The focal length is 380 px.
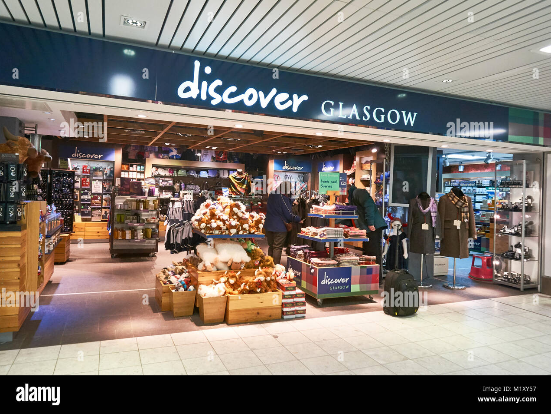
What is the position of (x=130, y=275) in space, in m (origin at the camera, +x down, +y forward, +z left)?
(1.34, 7.39, 2.84)

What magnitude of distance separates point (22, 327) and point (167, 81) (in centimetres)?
334

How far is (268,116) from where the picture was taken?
4660 mm

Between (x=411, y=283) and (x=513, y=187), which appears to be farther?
(x=513, y=187)

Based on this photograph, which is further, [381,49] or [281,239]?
[281,239]

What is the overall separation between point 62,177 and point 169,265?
3.77 meters

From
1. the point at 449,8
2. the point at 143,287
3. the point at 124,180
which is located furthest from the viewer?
the point at 124,180

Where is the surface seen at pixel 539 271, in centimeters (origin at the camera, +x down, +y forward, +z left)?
(122, 713, -500)

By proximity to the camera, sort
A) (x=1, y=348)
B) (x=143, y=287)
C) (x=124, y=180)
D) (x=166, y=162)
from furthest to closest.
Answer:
(x=166, y=162)
(x=124, y=180)
(x=143, y=287)
(x=1, y=348)

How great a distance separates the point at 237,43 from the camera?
3.99 metres

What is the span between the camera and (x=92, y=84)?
3870 millimetres

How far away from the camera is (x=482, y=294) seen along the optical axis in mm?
6783

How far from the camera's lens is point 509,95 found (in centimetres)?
569

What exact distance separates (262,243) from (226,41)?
8.83 m

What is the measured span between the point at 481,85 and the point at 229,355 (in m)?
4.85

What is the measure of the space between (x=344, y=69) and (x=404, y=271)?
120 inches

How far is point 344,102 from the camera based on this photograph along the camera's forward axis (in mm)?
5096

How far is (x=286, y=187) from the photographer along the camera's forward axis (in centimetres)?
762

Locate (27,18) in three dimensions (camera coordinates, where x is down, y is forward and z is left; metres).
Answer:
(-1.75, 3.50, 2.30)

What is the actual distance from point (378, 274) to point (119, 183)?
6629 mm

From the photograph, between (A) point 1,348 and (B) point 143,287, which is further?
(B) point 143,287

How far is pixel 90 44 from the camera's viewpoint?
12.7 feet

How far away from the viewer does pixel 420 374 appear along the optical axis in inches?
138
